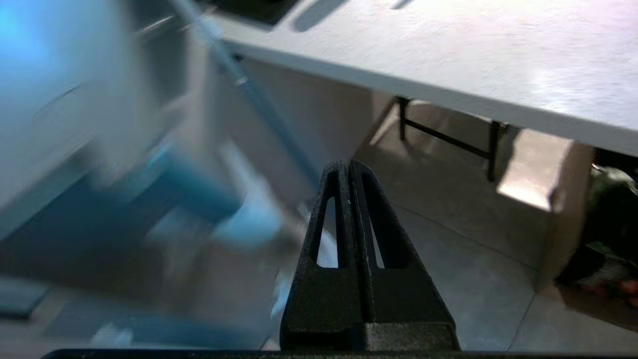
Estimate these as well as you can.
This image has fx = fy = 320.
<question>What's the distance from my viewpoint to the point at (458, 314)?</question>
<answer>~100.2 centimeters</answer>
<question>What's the distance from my viewpoint to the point at (231, 44)?</question>
<answer>~62.4 centimeters</answer>
<question>What's the distance from my viewpoint to the point at (464, 319)?</question>
<answer>~99.3 centimeters</answer>
<question>What's the distance from my viewpoint to the point at (432, 263)?</question>
<answer>~108.7 centimeters</answer>
<question>What distance separates the point at (231, 44) from the point at (432, 263)?</question>
<answer>~90.7 centimeters</answer>
